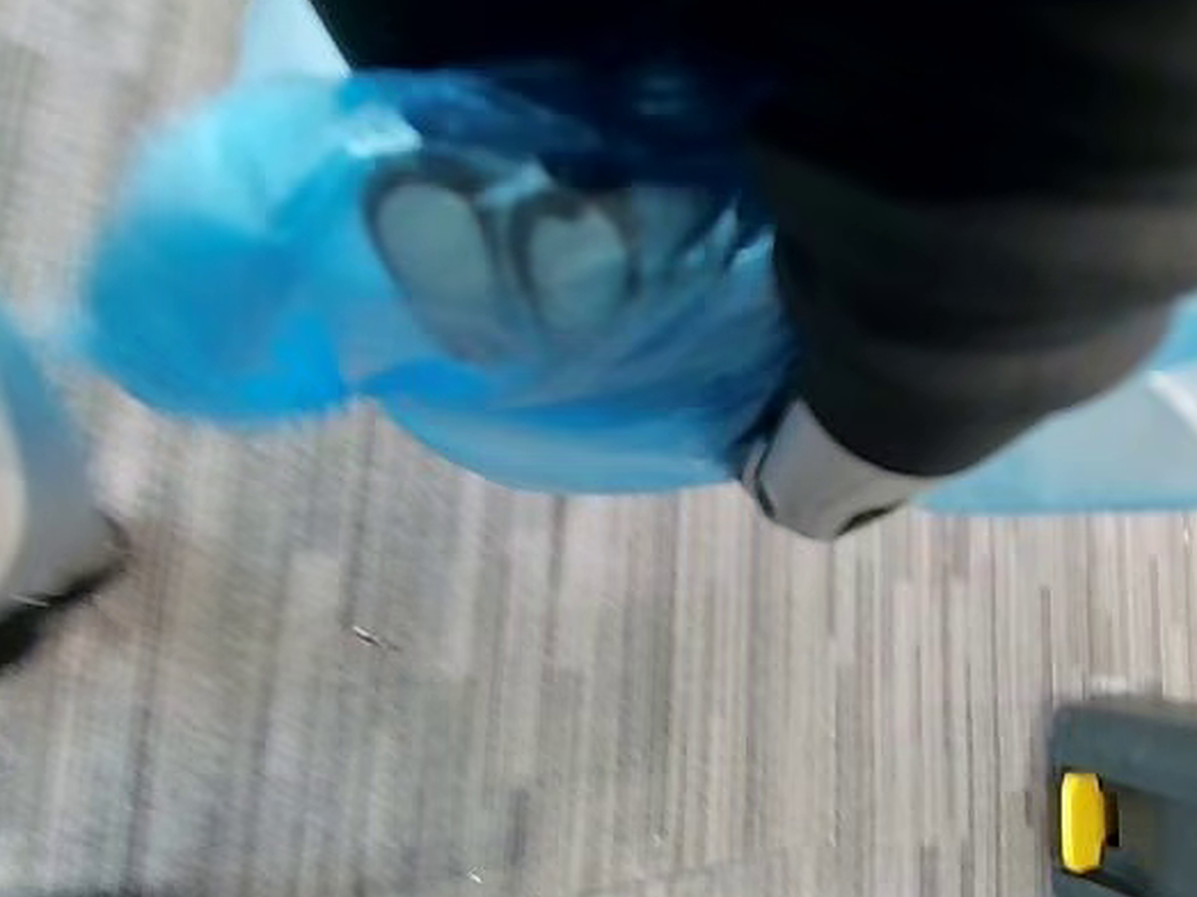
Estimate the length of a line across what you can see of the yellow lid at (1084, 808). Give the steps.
Physical size ~ 12.4 cm
Edge pixels: (1084, 774), (1084, 872)
Apparent size = 872 - 774 = 98 px
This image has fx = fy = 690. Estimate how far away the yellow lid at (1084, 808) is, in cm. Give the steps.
Depth = focal length * physical size / apparent size = 690 * 12.4 / 98 = 87.3 cm
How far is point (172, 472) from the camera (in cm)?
49.9
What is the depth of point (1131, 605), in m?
1.26
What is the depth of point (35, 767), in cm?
44.7
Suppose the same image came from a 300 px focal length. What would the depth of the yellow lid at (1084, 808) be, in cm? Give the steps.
Depth = focal length * physical size / apparent size = 300 * 12.4 / 98 = 38.0 cm
